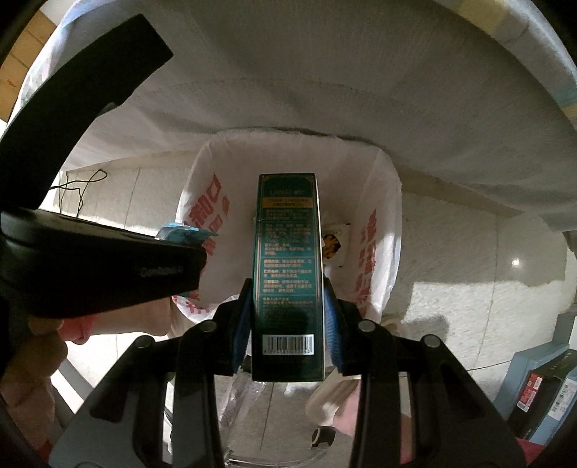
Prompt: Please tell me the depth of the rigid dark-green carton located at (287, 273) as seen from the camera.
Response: Roughly 110 mm from the viewpoint.

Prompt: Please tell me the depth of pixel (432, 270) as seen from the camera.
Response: Roughly 378 mm from the viewpoint.

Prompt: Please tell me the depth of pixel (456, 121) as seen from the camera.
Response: Roughly 95 mm from the viewpoint.

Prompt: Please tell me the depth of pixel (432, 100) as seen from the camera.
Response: Roughly 87 mm from the viewpoint.

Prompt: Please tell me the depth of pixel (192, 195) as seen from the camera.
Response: Roughly 236 mm from the viewpoint.

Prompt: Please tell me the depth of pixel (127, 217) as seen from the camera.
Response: Roughly 505 mm from the viewpoint.

